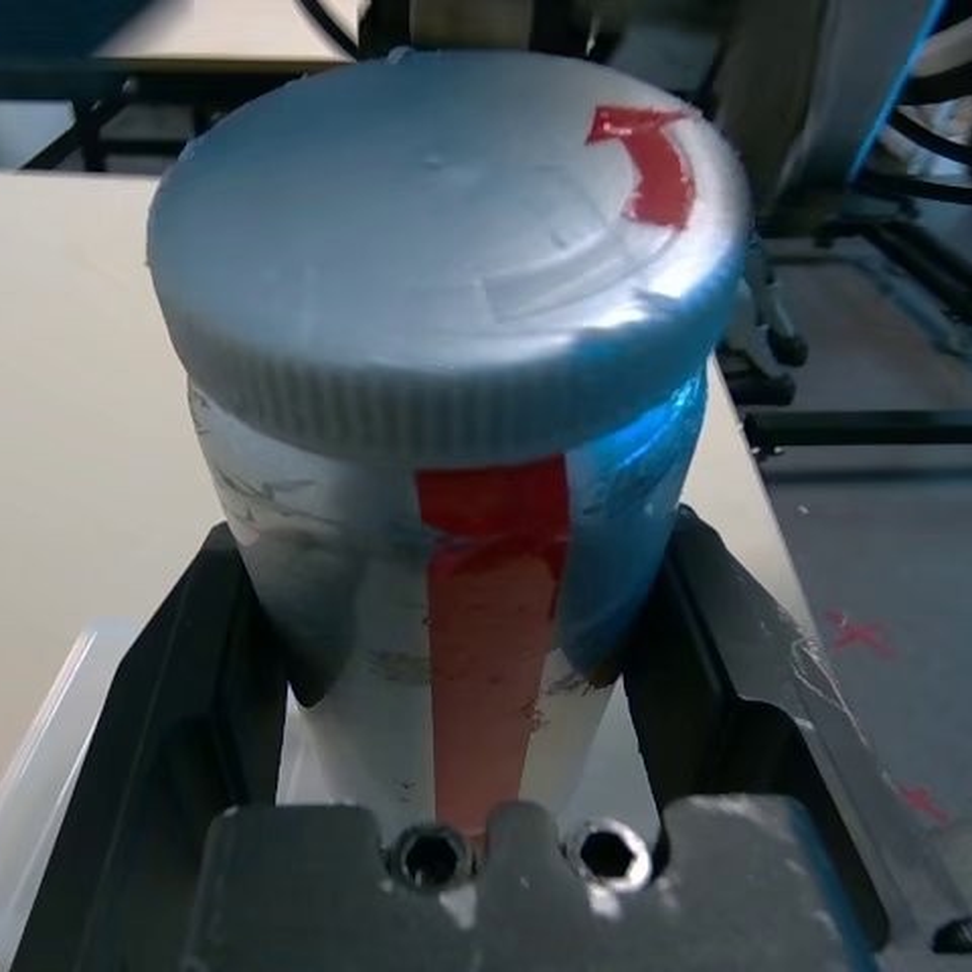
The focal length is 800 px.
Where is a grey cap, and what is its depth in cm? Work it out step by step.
Position in the image: (454, 258)
Edges: (148, 259), (740, 259)
Size in pixels = 740 - 148 = 592 px
Real size: about 4.7 cm
Depth = focal length * real size / size in pixels = 800 * 4.7 / 592 = 6.4 cm
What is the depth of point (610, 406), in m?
0.059
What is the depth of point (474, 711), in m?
0.089
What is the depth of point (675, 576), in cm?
9.3
